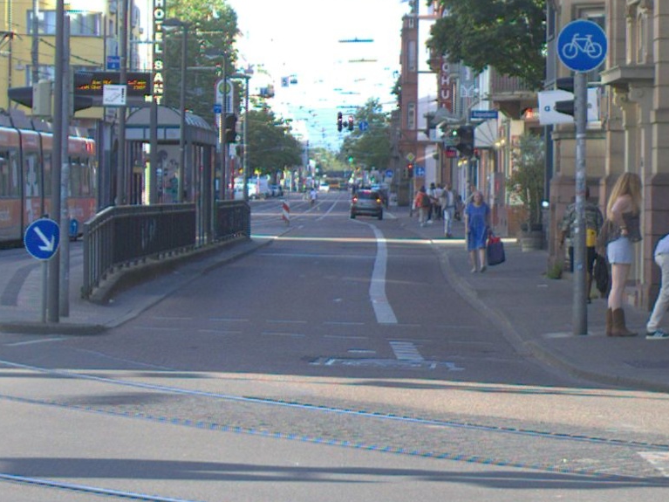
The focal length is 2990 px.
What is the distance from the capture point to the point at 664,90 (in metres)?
39.3

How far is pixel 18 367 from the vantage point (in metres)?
23.7

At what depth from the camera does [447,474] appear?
15.9 m

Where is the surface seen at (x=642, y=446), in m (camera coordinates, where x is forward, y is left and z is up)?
(17.67, -1.82, -1.14)

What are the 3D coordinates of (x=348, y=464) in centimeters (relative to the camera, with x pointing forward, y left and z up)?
(1631, -7, -115)

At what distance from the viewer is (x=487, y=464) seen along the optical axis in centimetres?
1655

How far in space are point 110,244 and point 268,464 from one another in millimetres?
21369

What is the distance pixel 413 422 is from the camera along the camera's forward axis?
19195mm

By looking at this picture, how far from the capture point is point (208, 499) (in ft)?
47.9

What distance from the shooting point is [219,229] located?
195 feet

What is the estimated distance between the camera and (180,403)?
2011 centimetres

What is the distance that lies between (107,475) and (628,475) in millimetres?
2828

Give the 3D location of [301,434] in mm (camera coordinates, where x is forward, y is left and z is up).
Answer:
(18173, 199, -1108)

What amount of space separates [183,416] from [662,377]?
686cm

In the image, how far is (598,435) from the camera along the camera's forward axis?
726 inches

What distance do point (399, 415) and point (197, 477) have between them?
167 inches

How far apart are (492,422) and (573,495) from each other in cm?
436

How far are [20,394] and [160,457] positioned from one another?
4.41m
